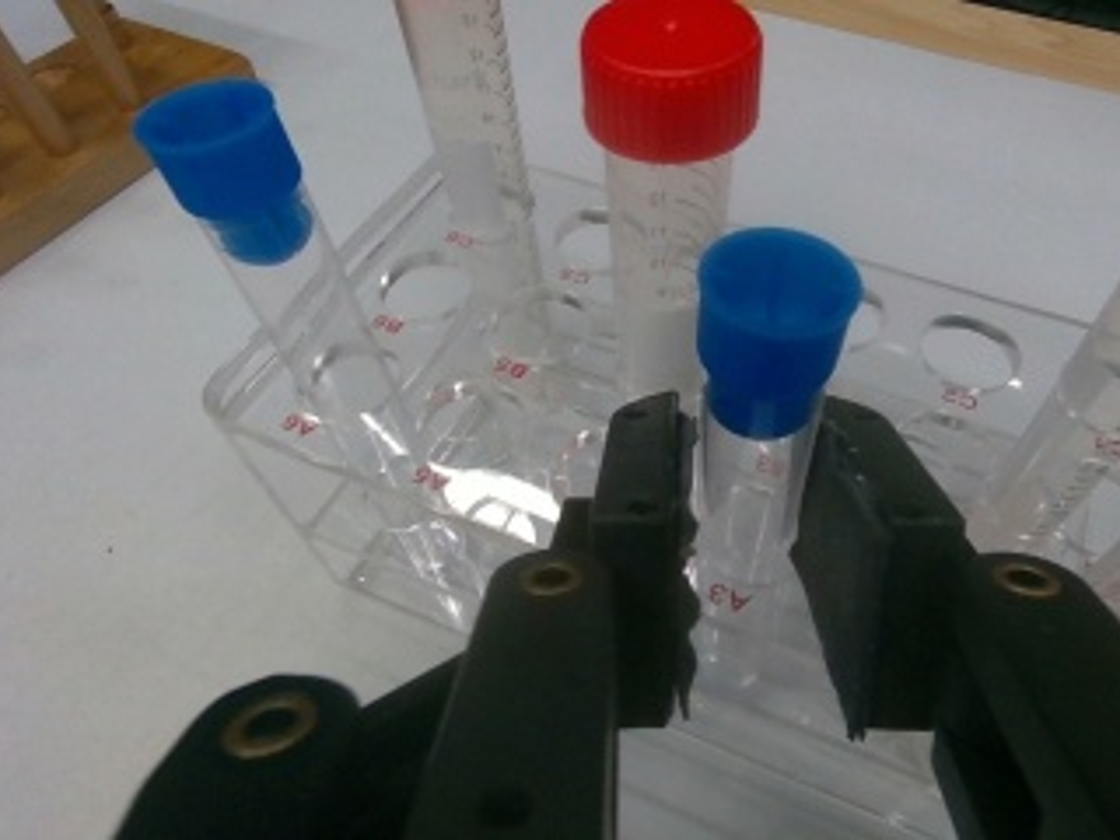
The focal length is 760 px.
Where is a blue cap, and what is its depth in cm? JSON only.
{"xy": [778, 281], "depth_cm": 6.4}
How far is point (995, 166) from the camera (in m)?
0.281
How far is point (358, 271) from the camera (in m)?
0.140
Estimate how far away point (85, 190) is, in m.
0.252
